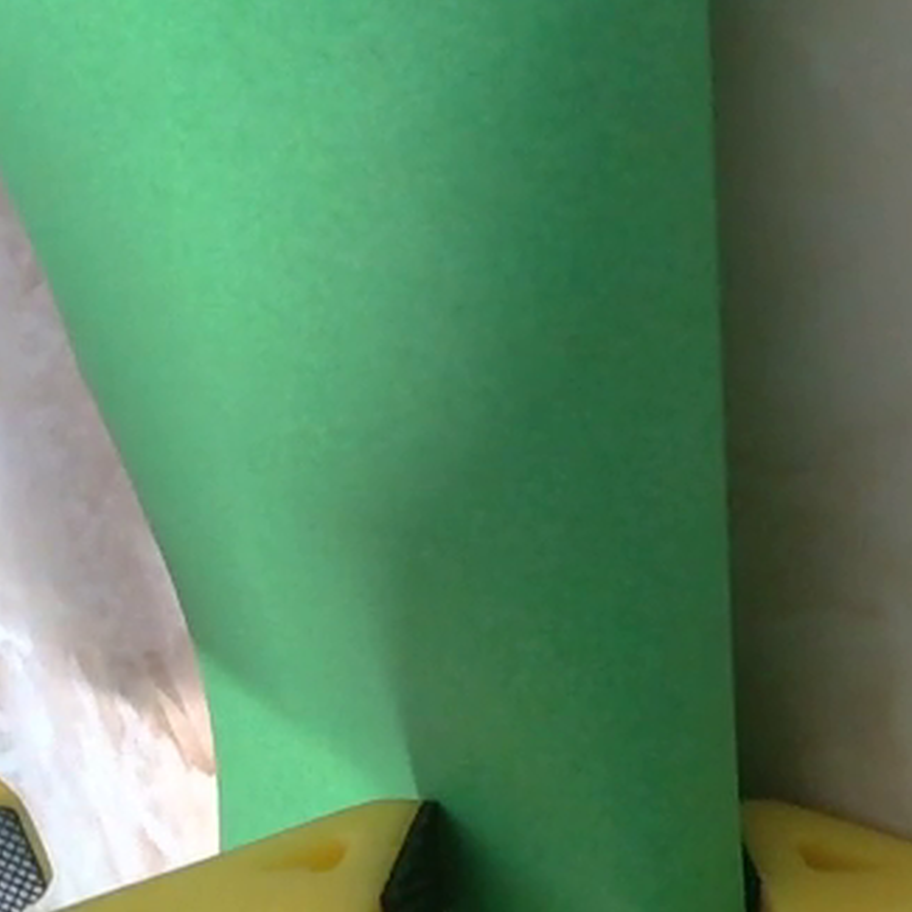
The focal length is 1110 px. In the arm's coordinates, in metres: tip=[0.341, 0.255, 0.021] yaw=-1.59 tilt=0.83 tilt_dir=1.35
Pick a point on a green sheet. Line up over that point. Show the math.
Green sheet: pixel (324, 43)
Going straight down, the gripper lands at: (577, 852)
Gap right in the picture: about -0.022 m
Gap up in the picture: about 0.066 m
Picture right, in the arm's axes = (cos(yaw), sin(yaw)) = (cos(-1.59), sin(-1.59)) = (-0.019, -1.000)
Picture up, in the arm's axes = (-sin(yaw), cos(yaw)) = (1.000, -0.019)
Move = gap right * picture right + gap up * picture up = -0.022 * (-0.019, -1.000) + 0.066 * (1.000, -0.019) = (0.066, 0.021) m
New position = tip + move = (0.341, 0.255) + (0.066, 0.021) = (0.407, 0.276) m
Length of the move = sqrt(0.066^2 + 0.021^2) = 0.069 m
Lined up before the move (within 0.02 m)? 0.069 >= 0.02, so no
